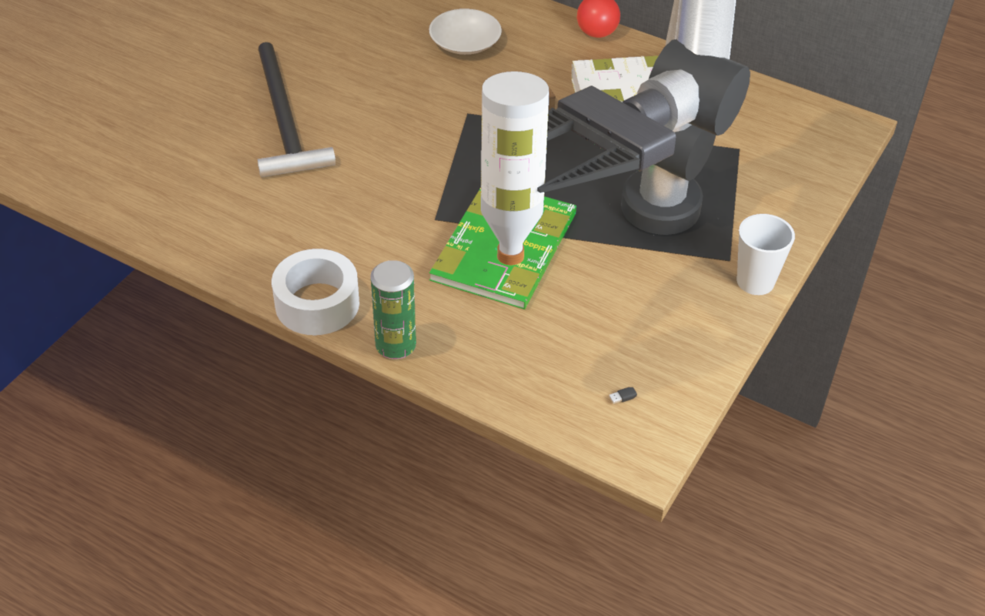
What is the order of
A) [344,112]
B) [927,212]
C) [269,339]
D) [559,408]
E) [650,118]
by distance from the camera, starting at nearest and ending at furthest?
[650,118]
[559,408]
[344,112]
[269,339]
[927,212]

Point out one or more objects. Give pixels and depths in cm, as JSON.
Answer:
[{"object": "hammer", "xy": [286, 126], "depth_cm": 198.4}]

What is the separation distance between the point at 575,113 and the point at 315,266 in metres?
0.452

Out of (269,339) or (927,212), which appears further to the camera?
(927,212)

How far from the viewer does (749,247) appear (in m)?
1.738

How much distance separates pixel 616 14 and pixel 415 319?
2.424 ft

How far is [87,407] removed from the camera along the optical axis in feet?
9.061

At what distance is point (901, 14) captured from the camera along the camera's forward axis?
2.054 metres

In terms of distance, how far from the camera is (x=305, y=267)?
1774mm

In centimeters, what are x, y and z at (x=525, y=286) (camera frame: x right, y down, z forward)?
(4.4, -2.8, 178.3)

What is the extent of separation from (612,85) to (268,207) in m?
0.562

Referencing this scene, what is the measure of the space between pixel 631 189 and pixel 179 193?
0.647 meters

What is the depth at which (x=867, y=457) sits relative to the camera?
106.74 inches

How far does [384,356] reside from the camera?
1.711 m

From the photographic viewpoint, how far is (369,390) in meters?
2.807

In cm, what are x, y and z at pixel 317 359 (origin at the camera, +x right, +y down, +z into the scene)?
(-37.5, 11.0, 286.2)

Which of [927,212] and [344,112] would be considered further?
[927,212]

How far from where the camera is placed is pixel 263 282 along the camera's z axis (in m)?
1.801
